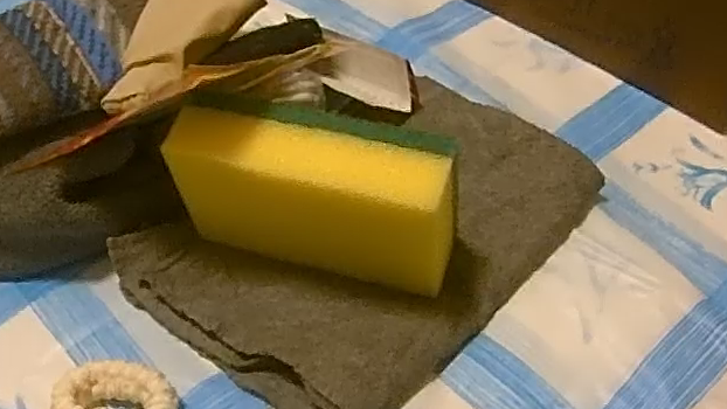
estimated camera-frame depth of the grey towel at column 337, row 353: 33.9 cm.
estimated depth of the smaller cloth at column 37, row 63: 44.6 cm.
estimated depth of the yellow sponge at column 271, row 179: 33.3 cm.
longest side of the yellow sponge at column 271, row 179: 11.6 cm.
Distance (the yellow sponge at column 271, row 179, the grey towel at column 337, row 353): 7.2 cm.
